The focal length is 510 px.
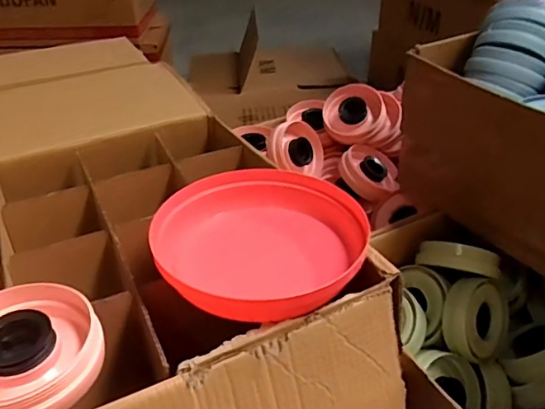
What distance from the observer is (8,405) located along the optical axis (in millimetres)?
431

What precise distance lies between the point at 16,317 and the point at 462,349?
63.0 centimetres

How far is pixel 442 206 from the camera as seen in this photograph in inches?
36.35

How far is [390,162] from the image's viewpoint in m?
1.117

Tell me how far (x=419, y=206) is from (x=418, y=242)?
12.5cm

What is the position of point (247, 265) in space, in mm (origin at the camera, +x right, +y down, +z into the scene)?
(-28, 68, 573)

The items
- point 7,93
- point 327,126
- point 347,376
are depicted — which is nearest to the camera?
point 347,376

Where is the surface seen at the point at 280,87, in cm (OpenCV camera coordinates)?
(3.5, -52.7, 232.2)

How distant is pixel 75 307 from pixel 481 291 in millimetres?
589

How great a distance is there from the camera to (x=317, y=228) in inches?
23.68

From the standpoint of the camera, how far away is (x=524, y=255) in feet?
2.598

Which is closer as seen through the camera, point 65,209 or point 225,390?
point 225,390

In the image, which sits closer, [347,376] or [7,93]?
[347,376]

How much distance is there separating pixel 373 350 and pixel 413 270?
354 mm

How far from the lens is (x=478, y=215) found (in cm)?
85.0

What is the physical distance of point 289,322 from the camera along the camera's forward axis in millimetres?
483

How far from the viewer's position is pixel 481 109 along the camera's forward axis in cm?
74.1

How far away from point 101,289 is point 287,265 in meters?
0.237

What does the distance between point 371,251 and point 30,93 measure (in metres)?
0.747

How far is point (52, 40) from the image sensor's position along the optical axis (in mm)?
1831

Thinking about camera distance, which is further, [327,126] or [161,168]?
[327,126]

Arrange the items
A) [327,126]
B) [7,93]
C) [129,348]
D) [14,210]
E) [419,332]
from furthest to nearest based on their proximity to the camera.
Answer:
[327,126], [7,93], [419,332], [14,210], [129,348]

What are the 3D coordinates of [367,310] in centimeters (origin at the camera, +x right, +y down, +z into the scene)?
(9.7, 10.8, 52.3)
